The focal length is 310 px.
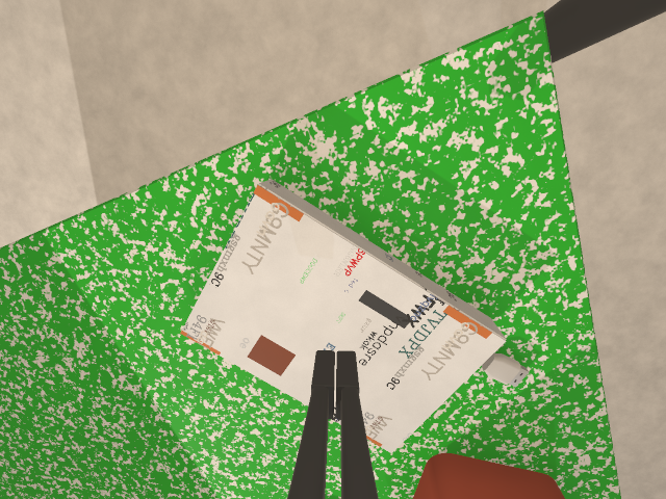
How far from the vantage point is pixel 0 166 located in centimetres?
92.1

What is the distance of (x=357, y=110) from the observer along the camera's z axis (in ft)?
0.641

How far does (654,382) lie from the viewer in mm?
926

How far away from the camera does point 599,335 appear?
89.6 cm

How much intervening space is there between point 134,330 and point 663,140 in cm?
111.3

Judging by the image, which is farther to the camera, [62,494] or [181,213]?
[62,494]

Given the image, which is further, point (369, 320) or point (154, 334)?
point (154, 334)

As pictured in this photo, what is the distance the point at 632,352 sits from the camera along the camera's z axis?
0.903 metres

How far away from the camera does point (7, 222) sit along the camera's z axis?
981 millimetres

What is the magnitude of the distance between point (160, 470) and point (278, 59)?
32.55 inches

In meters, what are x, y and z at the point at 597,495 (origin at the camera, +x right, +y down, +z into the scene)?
(0.238, 0.221, 0.275)

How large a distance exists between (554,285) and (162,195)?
0.292 metres

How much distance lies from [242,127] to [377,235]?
72.6 cm

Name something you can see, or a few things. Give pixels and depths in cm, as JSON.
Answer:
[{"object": "plug", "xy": [505, 369], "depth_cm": 23.2}, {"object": "book", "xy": [336, 303], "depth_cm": 20.8}]

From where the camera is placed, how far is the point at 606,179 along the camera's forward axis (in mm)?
764

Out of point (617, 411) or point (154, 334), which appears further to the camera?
point (617, 411)

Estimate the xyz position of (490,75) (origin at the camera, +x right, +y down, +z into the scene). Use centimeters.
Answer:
(9.4, -10.4, 18.2)

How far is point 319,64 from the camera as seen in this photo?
29.50 inches
